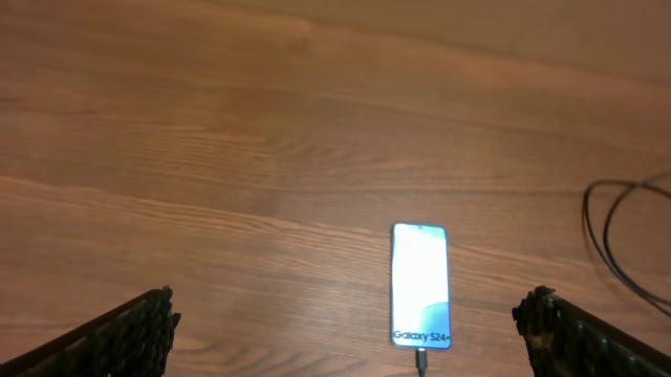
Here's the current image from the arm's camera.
Q: Give me a length estimate for the phone located at (420, 262).
A: About 158 millimetres.
Q: i need the depth for the phone located at (420, 262)
A: About 459 millimetres from the camera.
Q: how wide the phone located at (420, 262) is?
A: 77 millimetres, roughly.
